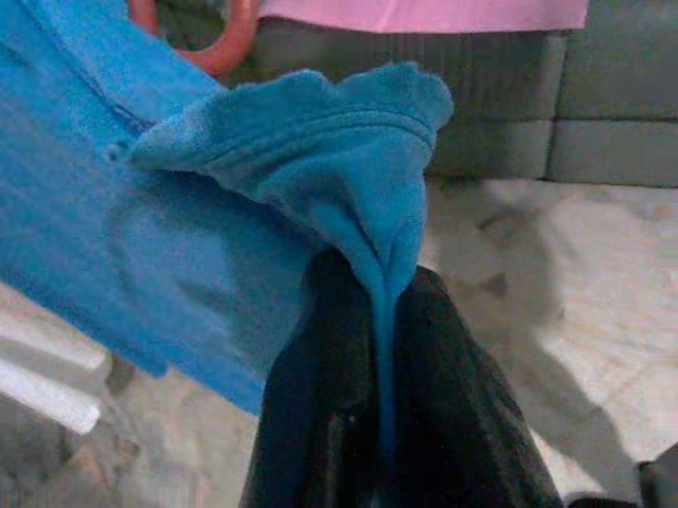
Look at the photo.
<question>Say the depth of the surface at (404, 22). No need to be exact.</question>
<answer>About 691 millimeters</answer>
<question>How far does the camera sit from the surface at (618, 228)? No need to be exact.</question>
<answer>About 843 millimeters</answer>
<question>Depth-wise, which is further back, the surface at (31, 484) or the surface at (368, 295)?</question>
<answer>The surface at (31, 484)</answer>
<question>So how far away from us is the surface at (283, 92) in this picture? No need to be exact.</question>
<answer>About 79 millimeters</answer>
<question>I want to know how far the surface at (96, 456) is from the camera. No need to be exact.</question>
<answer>About 871 millimeters</answer>
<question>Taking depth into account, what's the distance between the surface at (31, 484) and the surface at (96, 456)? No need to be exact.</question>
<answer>About 153 millimeters</answer>
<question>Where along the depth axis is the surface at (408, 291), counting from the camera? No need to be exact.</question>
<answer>About 72 millimeters</answer>
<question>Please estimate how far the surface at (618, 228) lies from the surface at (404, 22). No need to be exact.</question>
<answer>About 575 millimeters</answer>
